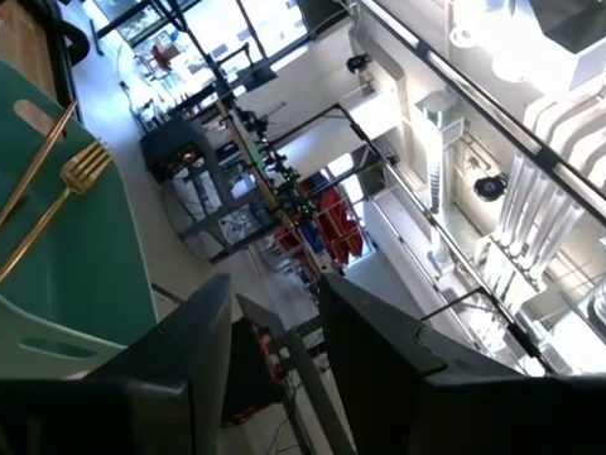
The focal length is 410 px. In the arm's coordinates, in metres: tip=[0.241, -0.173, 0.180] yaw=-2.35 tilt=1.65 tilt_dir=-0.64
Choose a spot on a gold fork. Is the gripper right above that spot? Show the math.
Gold fork: pixel (85, 168)
Going straight down, the gripper lands: left of the image
Offset right in the image: about -0.091 m (measured parallel to the ground, though from here the point appears right of the landing spot)
Offset up in the image: about 0.243 m
Image right, in the arm's axes = (cos(yaw), sin(yaw)) = (cos(-2.35), sin(-2.35)) = (-0.703, -0.711)
Image up, in the arm's axes = (-sin(yaw), cos(yaw)) = (0.711, -0.703)
Move = offset right * image right + offset up * image up = -0.091 * (-0.703, -0.711) + 0.243 * (0.711, -0.703) = (0.237, -0.106) m
Goal = tip + move = (0.241, -0.173) + (0.237, -0.106) = (0.478, -0.279) m
Distance to move = sqrt(0.237^2 + (-0.106)^2) = 0.260 m
Lined up (within 0.02 m)? 0.260 >= 0.02, so no
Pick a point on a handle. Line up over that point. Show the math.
Handle: pixel (3, 272)
Going straight down, the gripper lands: left of the image
Offset right in the image: about -0.050 m (measured parallel to the ground, though from here the point appears right of the landing spot)
Offset up in the image: about 0.140 m
Image right, in the arm's axes = (cos(yaw), sin(yaw)) = (cos(-2.35), sin(-2.35)) = (-0.703, -0.711)
Image up, in the arm's axes = (-sin(yaw), cos(yaw)) = (0.711, -0.703)
Move = offset right * image right + offset up * image up = -0.050 * (-0.703, -0.711) + 0.140 * (0.711, -0.703) = (0.135, -0.063) m
Goal = tip + move = (0.241, -0.173) + (0.135, -0.063) = (0.376, -0.236) m
Distance to move = sqrt(0.135^2 + (-0.063)^2) = 0.149 m
Lined up before moving (within 0.02 m)? 0.149 >= 0.02, so no
